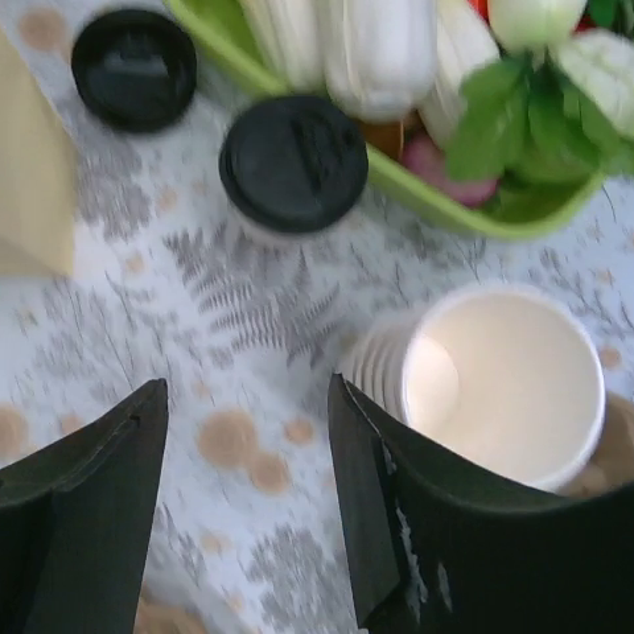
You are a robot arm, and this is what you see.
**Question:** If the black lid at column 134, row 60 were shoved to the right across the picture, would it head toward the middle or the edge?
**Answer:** The middle.

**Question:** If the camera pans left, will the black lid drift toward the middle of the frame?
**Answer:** Yes.

